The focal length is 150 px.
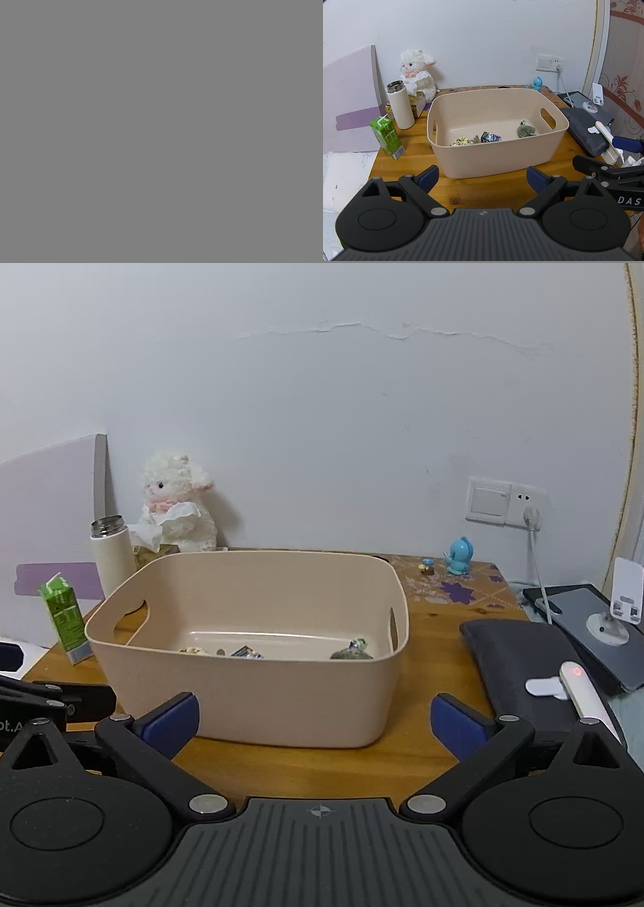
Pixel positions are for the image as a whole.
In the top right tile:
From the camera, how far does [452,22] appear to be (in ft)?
1.676

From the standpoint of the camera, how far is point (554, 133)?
269 mm

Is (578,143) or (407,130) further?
(407,130)

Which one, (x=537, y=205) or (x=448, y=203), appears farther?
(x=448, y=203)

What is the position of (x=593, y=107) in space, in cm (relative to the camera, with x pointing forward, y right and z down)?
(66.4, 60.2, -12.7)

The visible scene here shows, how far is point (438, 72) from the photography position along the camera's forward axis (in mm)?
649

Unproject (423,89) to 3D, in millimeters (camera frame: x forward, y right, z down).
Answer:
(556, -237, -163)

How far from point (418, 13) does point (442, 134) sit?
53.3cm

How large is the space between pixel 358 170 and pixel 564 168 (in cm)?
90.8

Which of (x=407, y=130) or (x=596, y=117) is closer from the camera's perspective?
(x=407, y=130)

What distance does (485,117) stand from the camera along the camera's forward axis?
1.491 ft

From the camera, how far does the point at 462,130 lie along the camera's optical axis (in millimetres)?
449

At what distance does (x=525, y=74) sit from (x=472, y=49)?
29.6 cm

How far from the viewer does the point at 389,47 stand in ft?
1.684

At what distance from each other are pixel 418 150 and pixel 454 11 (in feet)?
1.857

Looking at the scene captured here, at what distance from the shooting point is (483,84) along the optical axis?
72.7 centimetres

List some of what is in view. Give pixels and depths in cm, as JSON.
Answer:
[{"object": "green pouch", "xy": [525, 130], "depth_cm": 41.9}, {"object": "wooden table", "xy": [483, 193], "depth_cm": 29.8}, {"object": "beige plastic basket", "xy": [499, 159], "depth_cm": 28.0}, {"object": "plush lamb", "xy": [418, 74], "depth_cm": 52.2}, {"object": "small blue box", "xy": [489, 137], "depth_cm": 39.6}, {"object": "green juice carton", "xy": [387, 137], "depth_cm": 31.3}]

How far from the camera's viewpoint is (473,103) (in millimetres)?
423
